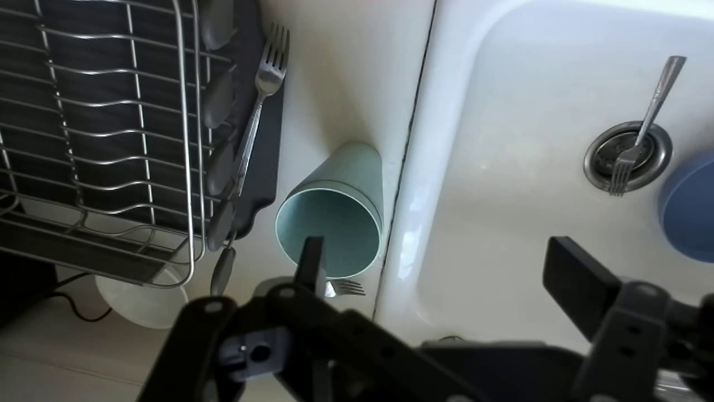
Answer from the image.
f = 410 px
how far away is the spot at (357, 256) from the spot at (151, 344)
In centimetres, please. A rough figure will do. 44 cm
how far away is the spot at (423, 223) from the spot at (631, 215)
In centimetres, please. A rough figure will do. 40 cm
how far away is the spot at (238, 178) from the spot at (213, 108)
In centimetres, please. A rough figure will do. 12 cm
depth from camera for the spot at (213, 108)
In centimetres, please. A rough figure will do. 34 cm
The spot at (238, 178) — depth? In centimetres, please. A rough figure will do. 45 cm
